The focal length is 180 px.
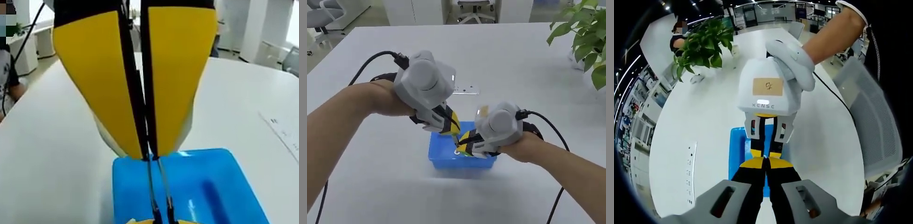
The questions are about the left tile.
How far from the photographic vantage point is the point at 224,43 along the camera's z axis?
157.89 inches

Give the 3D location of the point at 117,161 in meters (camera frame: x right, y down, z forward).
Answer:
(-0.030, 0.045, 0.160)

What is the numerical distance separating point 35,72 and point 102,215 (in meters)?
3.558

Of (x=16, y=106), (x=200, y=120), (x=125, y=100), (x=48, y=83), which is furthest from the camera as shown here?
(x=48, y=83)

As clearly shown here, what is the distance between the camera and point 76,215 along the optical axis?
159 millimetres

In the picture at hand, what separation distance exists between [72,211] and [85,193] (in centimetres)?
2.8

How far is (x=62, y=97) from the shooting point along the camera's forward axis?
1.260 feet

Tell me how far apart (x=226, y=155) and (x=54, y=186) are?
20.5 cm

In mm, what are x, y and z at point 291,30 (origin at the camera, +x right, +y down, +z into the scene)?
(3326, -2185, 3101)

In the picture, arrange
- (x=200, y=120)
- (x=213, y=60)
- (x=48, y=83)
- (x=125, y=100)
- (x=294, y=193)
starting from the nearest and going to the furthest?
1. (x=125, y=100)
2. (x=294, y=193)
3. (x=200, y=120)
4. (x=48, y=83)
5. (x=213, y=60)

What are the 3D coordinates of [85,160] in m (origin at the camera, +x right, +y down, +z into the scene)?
(-0.087, 0.062, 0.229)

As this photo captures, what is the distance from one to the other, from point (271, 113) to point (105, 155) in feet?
1.222

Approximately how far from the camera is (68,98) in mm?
375

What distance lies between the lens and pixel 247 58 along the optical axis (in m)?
3.589

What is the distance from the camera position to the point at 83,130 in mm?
283

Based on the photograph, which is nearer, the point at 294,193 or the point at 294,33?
the point at 294,193

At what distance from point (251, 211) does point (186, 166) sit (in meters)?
0.082

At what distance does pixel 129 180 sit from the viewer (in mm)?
171

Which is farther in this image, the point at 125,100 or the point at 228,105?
the point at 228,105

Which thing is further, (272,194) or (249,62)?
(249,62)

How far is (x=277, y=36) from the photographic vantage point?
3171 millimetres

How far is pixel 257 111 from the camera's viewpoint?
1.183 feet

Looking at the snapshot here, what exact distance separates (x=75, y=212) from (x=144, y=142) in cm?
16.1
